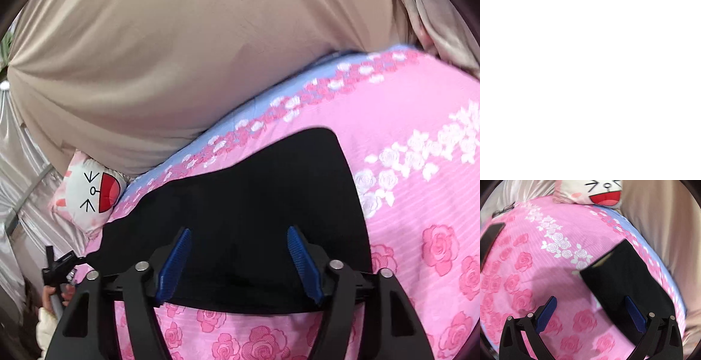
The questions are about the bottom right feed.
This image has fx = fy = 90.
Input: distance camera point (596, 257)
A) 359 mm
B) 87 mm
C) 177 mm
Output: C)
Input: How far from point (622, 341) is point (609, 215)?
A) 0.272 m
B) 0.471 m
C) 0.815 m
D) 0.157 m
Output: B)
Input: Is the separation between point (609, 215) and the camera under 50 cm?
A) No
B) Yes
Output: B)
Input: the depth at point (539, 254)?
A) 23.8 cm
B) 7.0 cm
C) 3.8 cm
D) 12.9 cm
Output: D)
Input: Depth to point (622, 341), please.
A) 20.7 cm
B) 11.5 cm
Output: B)
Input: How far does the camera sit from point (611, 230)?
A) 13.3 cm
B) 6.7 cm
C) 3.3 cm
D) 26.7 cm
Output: D)
